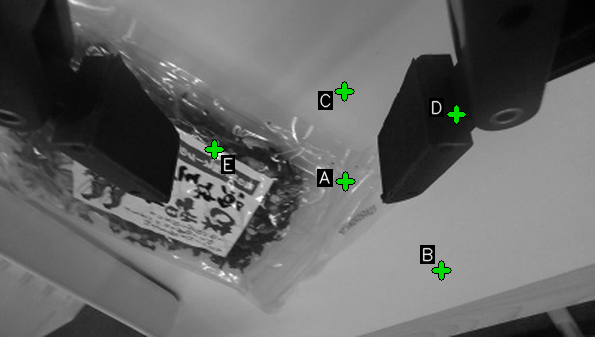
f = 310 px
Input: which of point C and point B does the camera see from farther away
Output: Point B.
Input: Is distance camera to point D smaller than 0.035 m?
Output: No.
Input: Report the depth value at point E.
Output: 0.183 m.
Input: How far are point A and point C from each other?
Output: 0.056 m.
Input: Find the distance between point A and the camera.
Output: 0.195 m.
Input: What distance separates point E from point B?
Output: 0.199 m.
